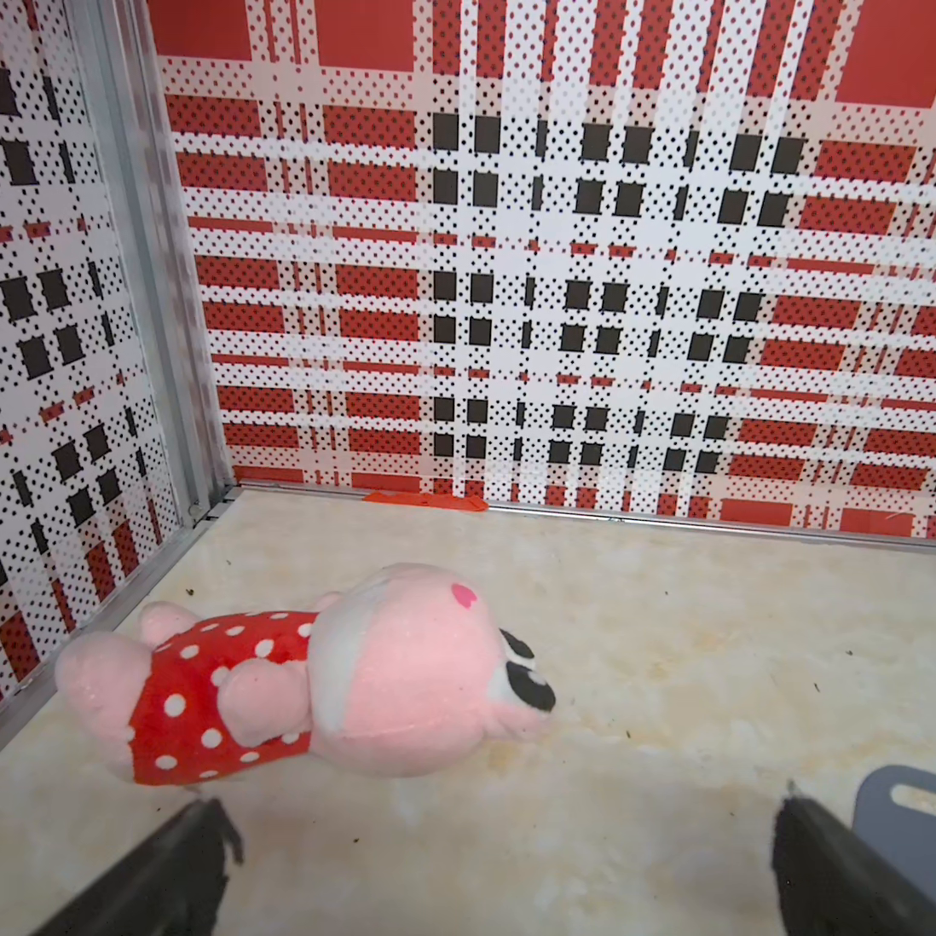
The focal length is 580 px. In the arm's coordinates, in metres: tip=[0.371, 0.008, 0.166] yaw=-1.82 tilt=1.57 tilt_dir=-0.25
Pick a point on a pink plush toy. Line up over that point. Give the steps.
Pink plush toy: at (382, 679)
Spot straight below the gripper: below the image
Gap right in the image ≈ -0.042 m
Gap up in the image ≈ 0.120 m
Image right, in the arm's axes = (cos(yaw), sin(yaw)) = (cos(-1.82), sin(-1.82)) = (-0.247, -0.969)
Image up, in the arm's axes = (-sin(yaw), cos(yaw)) = (0.969, -0.247)
Move = gap right × image right + gap up × image up = -0.042 × (-0.247, -0.969) + 0.120 × (0.969, -0.247) = (0.127, 0.011) m
New position = tip + move = (0.371, 0.008) + (0.127, 0.011) = (0.498, 0.019) m
Distance to move = √(0.127² + 0.011²) = 0.127 m
Lined up already (within 0.02 m)? 0.127 ≥ 0.02, so no
